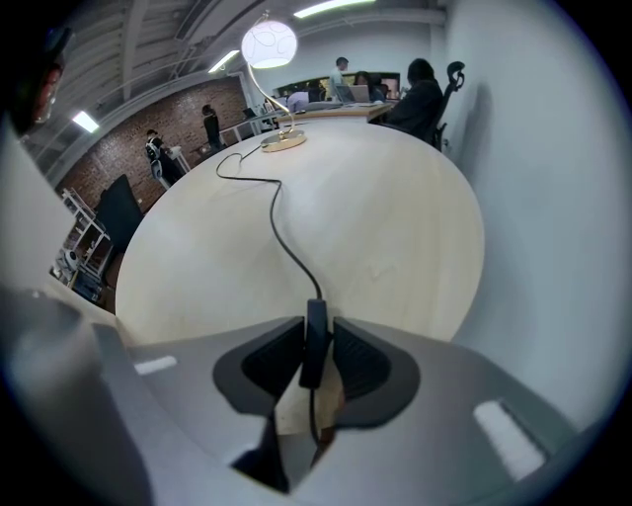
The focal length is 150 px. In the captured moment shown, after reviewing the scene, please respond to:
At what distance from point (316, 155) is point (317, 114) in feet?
2.895

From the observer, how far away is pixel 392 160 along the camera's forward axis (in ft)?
0.832

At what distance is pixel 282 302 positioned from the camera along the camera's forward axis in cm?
12.0

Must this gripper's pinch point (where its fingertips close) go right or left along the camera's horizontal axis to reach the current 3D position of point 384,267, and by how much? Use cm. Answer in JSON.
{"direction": "right", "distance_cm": 6.6}

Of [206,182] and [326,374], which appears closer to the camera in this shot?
[326,374]

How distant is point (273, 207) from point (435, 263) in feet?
0.691

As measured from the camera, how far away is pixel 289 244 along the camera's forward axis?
0.158 meters

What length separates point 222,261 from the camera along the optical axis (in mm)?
158

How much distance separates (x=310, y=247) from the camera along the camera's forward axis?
0.152 m

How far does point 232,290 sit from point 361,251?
134 millimetres

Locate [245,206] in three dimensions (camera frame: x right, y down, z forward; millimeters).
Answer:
(-119, -68, 221)

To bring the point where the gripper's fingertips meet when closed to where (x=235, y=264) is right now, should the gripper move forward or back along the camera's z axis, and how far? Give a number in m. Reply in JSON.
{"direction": "forward", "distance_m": 0.046}

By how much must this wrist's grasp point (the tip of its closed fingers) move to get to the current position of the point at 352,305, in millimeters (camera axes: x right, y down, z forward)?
(33, -7, 5)

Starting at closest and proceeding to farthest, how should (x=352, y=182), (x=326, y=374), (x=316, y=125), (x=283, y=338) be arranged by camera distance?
(x=283, y=338), (x=326, y=374), (x=352, y=182), (x=316, y=125)

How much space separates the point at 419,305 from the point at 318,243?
109 mm

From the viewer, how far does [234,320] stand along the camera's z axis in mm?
115

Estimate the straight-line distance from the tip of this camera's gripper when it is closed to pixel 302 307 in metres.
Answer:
0.012

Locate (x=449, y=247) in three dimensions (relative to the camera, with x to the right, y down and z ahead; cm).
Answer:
(13.7, 0.0, 12.7)

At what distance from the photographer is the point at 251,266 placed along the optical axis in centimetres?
14.8

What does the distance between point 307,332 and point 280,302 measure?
3.7cm

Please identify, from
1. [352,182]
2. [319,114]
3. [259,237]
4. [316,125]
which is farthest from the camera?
[319,114]

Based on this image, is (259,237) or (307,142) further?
(307,142)

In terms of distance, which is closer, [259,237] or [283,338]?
[283,338]

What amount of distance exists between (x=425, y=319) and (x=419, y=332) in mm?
11

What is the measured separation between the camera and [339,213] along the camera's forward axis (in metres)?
0.177

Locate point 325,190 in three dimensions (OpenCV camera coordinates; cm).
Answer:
(0.9, -8.6, 21.2)

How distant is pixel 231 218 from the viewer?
0.207m
